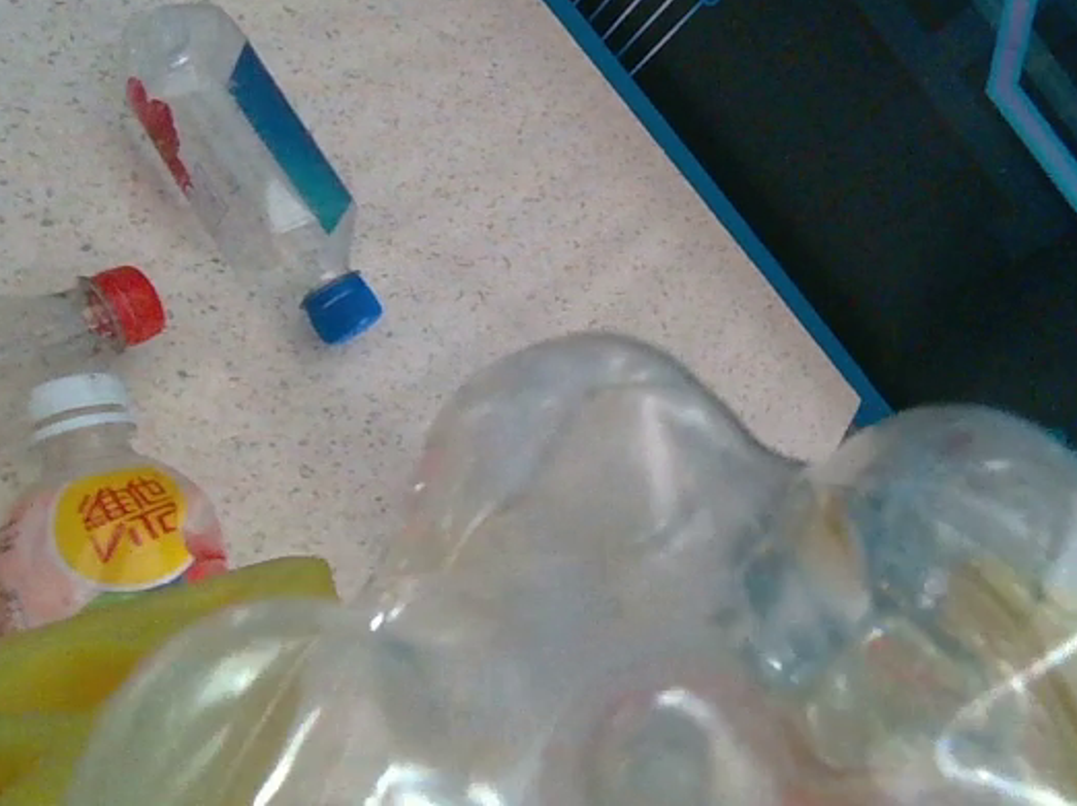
If you stood behind the camera looking the way it points, which hand would be on the side of the red label at <155, 116>: left or right?
A) right
B) left
B)

To decrease the gap between the red label at <155, 116> and the blue cap at <343, 306> by moving only the red label at <155, 116>, do I sweep it right or left in the image?
A) left
B) right
B)

